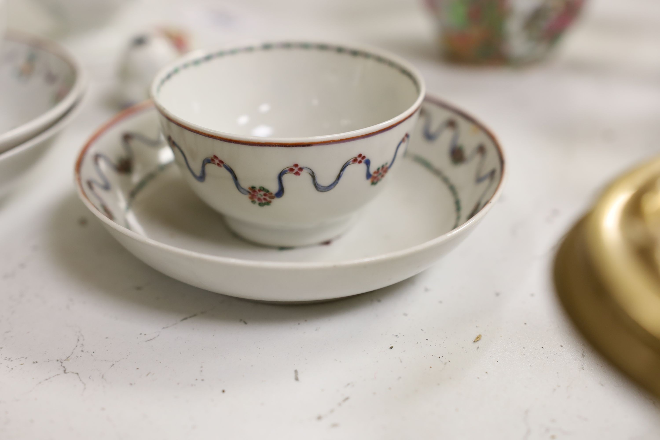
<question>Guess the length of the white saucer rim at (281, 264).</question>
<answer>12.6 cm</answer>
